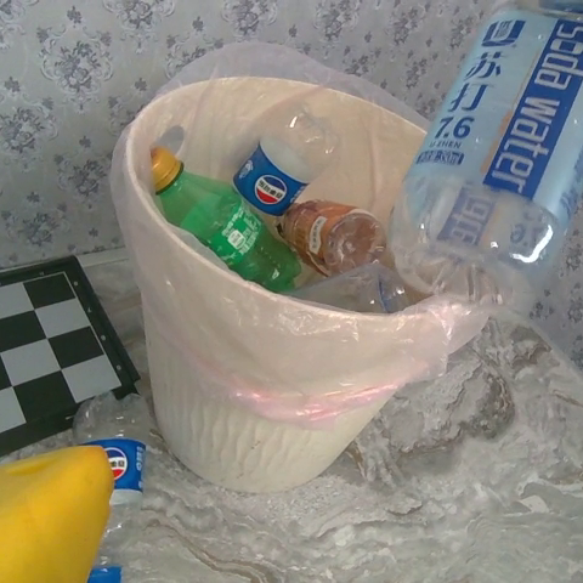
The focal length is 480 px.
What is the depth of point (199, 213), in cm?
34.4
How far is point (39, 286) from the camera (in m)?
0.498
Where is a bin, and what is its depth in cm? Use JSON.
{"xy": [266, 379], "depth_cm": 27.4}
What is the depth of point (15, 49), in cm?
41.8
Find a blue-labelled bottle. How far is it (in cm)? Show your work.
Pixel: (293, 152)
Edges: (259, 134), (310, 182)
Size in the image = √((310 - 259)² + (182 - 134)²) = 70 px
Physical size ≈ 6.3 cm
Depth = focal length × physical size / size in the image = 480 × 6.3 / 70 = 43.2 cm
